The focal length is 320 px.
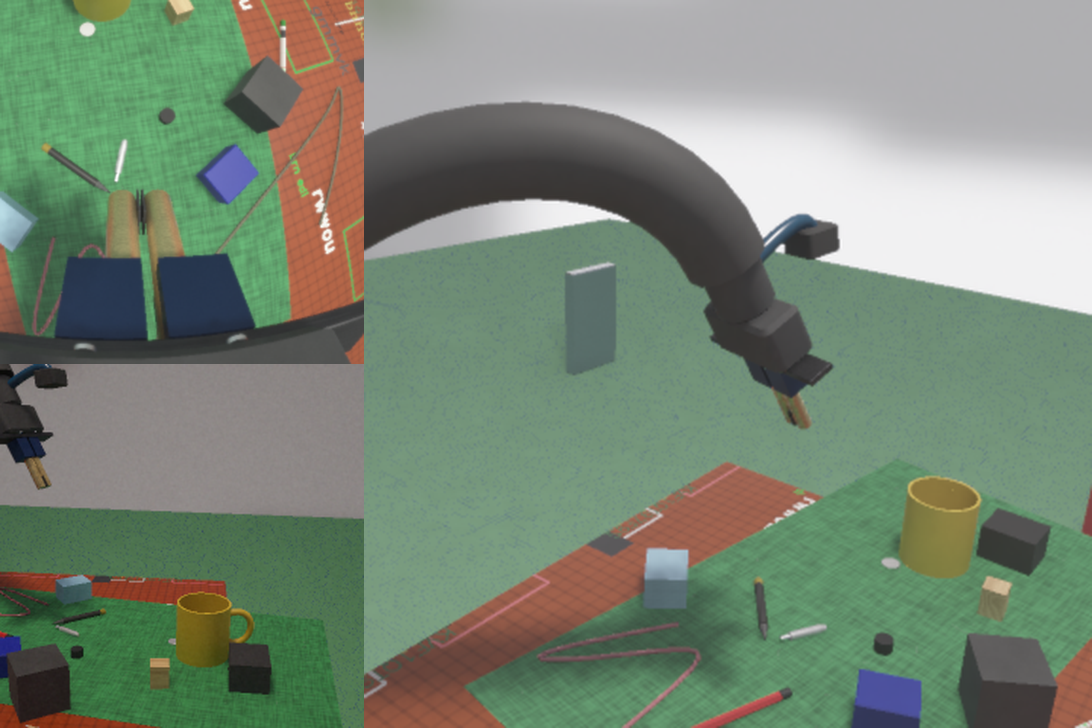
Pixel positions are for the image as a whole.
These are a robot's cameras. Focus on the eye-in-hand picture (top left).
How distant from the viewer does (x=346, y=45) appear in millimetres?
459

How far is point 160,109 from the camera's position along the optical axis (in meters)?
0.386

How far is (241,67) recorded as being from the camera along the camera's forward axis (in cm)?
41.1

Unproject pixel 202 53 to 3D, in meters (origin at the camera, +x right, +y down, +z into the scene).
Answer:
(0.031, -0.169, 0.398)

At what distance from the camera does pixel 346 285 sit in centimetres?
46.0

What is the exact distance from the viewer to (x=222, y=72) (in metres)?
0.404

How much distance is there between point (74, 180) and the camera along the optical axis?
0.363 m

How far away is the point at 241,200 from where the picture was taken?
1.352 ft

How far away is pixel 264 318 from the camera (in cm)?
42.6

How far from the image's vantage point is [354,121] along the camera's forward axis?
45.9 cm

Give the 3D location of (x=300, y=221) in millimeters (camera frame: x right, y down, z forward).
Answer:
(171, 60, 435)
